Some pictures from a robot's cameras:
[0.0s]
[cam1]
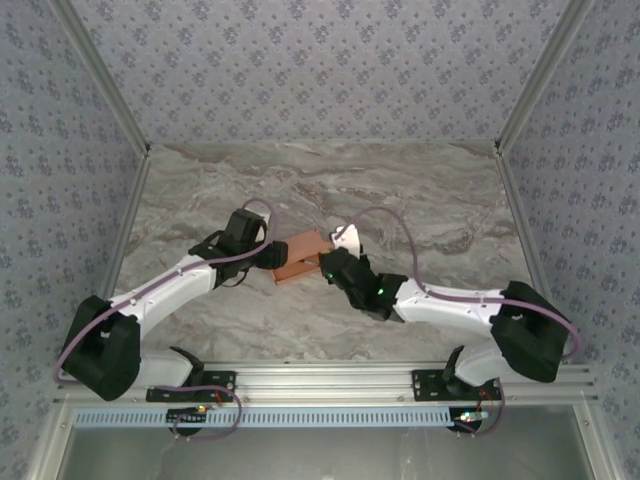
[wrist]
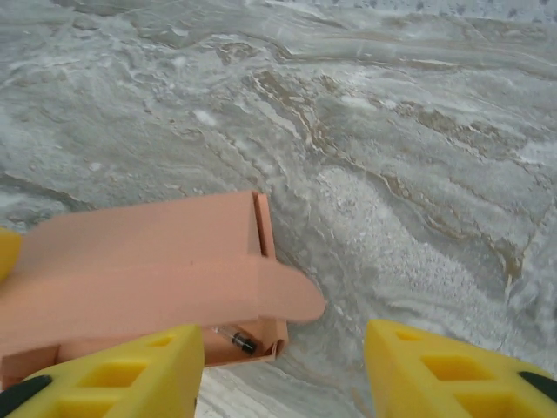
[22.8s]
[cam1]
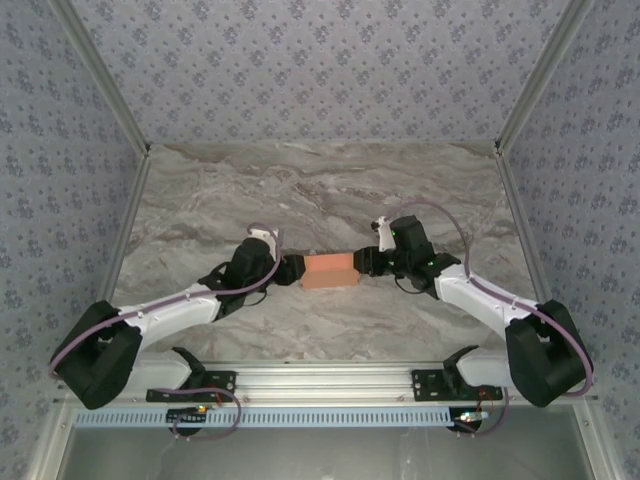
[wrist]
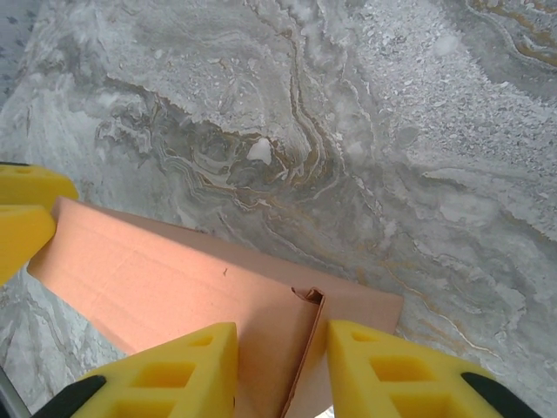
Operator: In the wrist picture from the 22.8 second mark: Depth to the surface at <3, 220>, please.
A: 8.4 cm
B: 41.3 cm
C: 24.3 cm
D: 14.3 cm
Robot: D
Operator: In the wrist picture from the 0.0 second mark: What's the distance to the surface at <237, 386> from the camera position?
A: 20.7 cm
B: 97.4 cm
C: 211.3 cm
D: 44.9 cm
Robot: A
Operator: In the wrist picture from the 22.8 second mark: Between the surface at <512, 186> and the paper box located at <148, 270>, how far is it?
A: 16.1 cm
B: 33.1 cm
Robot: A
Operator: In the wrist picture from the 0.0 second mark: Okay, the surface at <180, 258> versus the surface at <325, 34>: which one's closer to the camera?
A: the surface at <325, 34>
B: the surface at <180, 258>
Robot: B
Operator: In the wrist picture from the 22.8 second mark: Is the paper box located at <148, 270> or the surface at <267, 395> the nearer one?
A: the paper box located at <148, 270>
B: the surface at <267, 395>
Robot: B
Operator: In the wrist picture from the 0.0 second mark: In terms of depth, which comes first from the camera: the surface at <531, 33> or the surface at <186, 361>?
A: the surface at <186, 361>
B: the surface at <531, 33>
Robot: A
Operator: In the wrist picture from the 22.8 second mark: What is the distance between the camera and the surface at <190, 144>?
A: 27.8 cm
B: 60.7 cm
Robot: A
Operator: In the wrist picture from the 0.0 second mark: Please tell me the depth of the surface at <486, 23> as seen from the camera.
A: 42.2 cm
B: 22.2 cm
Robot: A
